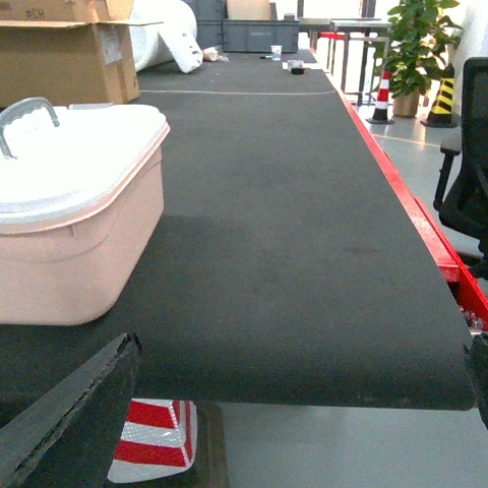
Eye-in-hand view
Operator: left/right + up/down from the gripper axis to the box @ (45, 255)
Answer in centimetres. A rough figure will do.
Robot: 20cm to the left / 11cm down
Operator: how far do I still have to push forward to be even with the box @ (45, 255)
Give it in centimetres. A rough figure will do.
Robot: Approximately 23cm
